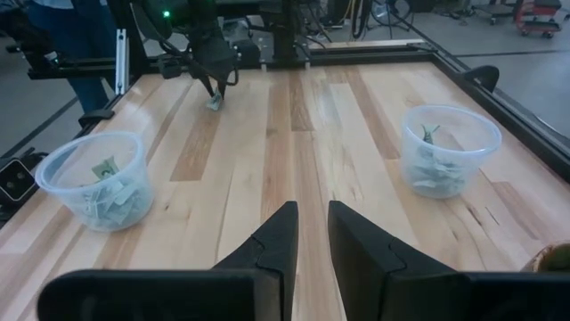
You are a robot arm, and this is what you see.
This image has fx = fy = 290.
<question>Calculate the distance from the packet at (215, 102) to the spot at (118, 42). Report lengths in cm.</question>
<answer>about 31.1 centimeters</answer>
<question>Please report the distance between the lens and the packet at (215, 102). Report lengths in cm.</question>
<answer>about 57.8 centimeters</answer>
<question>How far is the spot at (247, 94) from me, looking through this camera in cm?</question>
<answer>about 61.8 centimeters</answer>
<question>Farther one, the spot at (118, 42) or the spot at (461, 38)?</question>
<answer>the spot at (461, 38)</answer>
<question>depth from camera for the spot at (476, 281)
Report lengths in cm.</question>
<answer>about 3.6 centimeters</answer>
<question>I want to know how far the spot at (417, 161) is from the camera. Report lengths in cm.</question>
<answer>about 35.1 centimeters</answer>
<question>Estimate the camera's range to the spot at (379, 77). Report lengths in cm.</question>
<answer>about 67.0 centimeters</answer>
